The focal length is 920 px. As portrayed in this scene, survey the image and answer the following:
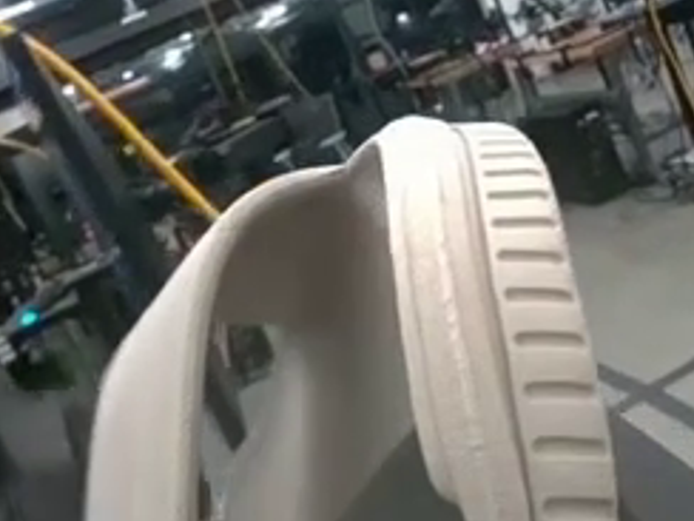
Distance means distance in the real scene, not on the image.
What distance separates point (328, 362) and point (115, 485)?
0.040m

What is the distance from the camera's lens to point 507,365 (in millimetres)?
90

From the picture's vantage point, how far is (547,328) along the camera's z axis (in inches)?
3.59

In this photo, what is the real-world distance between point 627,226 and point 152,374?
4.834m

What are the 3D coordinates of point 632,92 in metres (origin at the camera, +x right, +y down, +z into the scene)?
(1.628, -0.953, 5.137)

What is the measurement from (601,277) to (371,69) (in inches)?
82.48

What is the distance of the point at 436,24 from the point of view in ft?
18.254

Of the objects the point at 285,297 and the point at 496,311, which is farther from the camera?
the point at 285,297

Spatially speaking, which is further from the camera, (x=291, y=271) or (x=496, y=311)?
(x=291, y=271)

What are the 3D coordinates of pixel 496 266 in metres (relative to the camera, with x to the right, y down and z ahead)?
(0.016, 0.001, 0.096)

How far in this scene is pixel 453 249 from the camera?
0.098 m

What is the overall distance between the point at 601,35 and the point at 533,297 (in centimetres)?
522.2

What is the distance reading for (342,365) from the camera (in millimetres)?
156

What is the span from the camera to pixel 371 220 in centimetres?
14.6

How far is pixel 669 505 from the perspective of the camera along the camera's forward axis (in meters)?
0.074

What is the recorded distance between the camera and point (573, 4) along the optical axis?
5.421 metres

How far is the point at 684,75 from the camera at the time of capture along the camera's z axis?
481.6cm

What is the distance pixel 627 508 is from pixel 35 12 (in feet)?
19.345

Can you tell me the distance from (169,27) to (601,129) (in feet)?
8.491

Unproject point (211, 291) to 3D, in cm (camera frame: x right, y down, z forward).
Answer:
(-2.0, 0.5, 14.0)
